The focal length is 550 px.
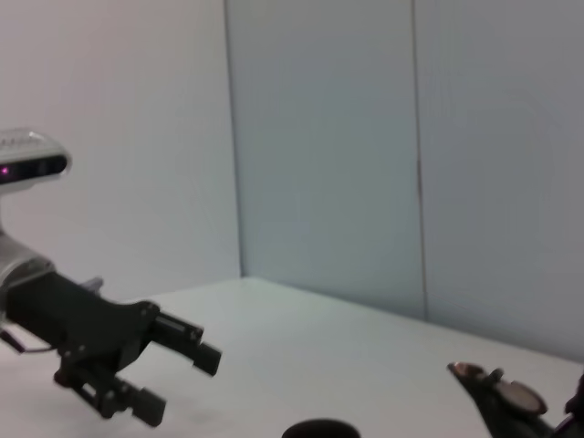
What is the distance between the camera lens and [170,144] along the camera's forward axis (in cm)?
89.3

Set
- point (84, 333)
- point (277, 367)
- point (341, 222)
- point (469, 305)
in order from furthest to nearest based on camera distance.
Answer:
point (341, 222) → point (469, 305) → point (277, 367) → point (84, 333)

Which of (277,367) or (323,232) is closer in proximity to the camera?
(277,367)

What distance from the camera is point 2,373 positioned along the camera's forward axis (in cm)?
56.9

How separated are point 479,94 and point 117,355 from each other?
0.453m

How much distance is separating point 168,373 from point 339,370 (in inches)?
6.66

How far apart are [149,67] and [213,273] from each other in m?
0.355

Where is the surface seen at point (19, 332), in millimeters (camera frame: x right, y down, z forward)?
(-357, 144, 716)

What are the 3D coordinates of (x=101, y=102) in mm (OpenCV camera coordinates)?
(-290, -174, 823)

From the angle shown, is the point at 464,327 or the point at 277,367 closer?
the point at 277,367

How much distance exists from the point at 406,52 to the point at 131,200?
1.536 feet

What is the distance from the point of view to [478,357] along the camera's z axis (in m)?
0.555

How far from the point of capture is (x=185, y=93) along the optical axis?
90.1 centimetres

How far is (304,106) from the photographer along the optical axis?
814 mm

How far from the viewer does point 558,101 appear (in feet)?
1.740

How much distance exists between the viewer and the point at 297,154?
84.2 cm

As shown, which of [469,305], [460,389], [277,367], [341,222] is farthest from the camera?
[341,222]

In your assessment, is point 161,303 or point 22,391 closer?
point 22,391

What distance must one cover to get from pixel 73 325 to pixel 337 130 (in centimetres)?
50.0

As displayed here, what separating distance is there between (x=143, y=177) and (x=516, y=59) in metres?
0.565

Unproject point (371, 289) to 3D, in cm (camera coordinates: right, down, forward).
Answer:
(10.2, 9.6, 76.5)

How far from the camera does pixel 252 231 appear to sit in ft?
3.165

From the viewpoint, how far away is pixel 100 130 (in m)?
0.826
